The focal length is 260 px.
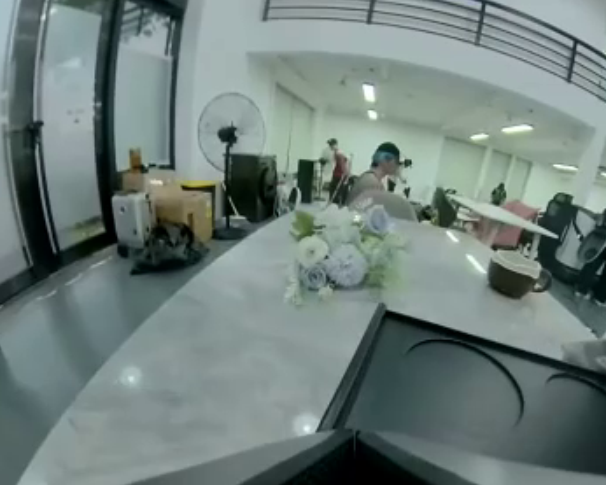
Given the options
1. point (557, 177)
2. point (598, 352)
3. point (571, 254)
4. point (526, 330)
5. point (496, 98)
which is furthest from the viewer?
point (557, 177)

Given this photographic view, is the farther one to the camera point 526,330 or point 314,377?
point 526,330

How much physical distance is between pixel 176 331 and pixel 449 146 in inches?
228.28

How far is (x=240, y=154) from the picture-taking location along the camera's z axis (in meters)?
3.198

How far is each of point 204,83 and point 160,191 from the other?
1527mm

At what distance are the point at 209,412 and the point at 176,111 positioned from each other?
357.1cm

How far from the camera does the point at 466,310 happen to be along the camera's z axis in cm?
34.5

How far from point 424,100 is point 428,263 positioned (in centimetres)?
482.8

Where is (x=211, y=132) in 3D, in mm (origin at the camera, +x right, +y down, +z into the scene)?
(-941, -1134, 2716)

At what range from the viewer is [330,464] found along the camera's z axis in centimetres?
7.2

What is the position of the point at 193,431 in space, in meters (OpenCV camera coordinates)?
(-0.087, 0.133, 0.161)

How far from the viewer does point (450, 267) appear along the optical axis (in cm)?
51.8

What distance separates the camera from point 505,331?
0.293 metres

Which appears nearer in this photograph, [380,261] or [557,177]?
[380,261]

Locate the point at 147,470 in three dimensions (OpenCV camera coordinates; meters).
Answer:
(-0.113, 0.142, 0.128)

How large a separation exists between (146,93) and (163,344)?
131.11 inches

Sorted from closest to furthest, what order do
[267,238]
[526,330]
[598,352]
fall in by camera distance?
[598,352], [526,330], [267,238]

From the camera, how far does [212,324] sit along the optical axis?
0.946 feet

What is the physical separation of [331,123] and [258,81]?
6.448 feet

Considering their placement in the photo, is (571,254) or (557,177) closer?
(571,254)

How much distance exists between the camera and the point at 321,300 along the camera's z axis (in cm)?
34.9

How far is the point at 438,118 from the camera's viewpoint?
4686 millimetres

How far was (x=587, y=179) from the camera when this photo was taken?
8.167 feet
